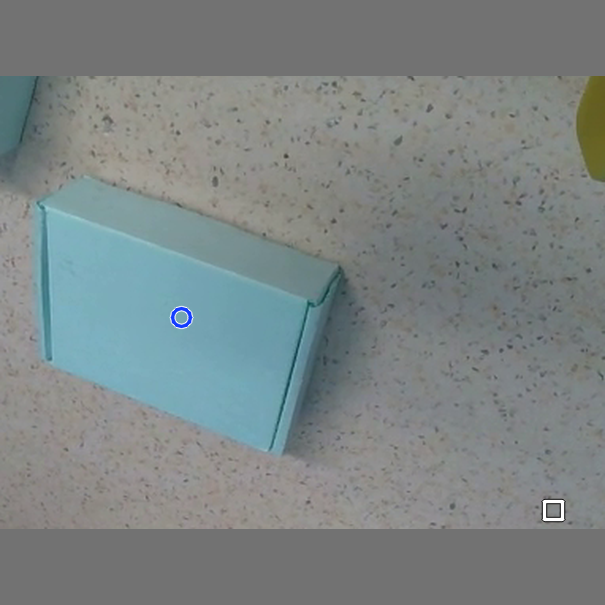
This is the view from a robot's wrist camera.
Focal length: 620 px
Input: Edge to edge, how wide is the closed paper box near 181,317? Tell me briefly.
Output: My estimate is 6.1 in.
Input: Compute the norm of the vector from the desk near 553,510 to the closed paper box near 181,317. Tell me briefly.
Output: Straight line: 9.3 in.
